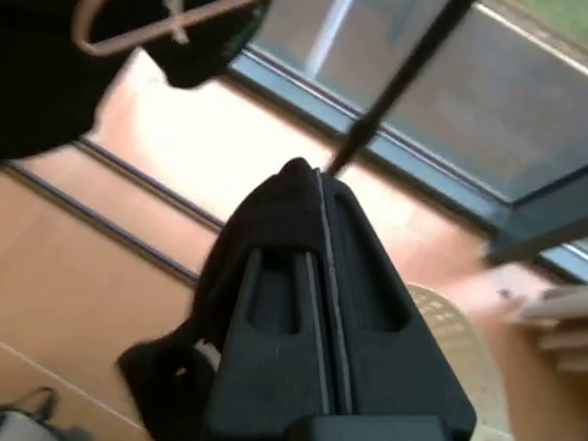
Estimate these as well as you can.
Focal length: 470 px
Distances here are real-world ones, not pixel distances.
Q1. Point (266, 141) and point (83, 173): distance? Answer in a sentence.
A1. The segment joining point (266, 141) and point (83, 173) has a length of 0.51 m.

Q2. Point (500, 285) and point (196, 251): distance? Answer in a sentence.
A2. The segment joining point (500, 285) and point (196, 251) has a length of 0.90 m.

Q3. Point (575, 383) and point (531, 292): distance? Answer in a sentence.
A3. The segment joining point (575, 383) and point (531, 292) has a length of 0.28 m.

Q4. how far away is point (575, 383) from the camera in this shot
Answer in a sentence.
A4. Point (575, 383) sits 1.40 m from the camera.

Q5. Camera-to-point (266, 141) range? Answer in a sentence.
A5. The scene depth at point (266, 141) is 1.35 m.

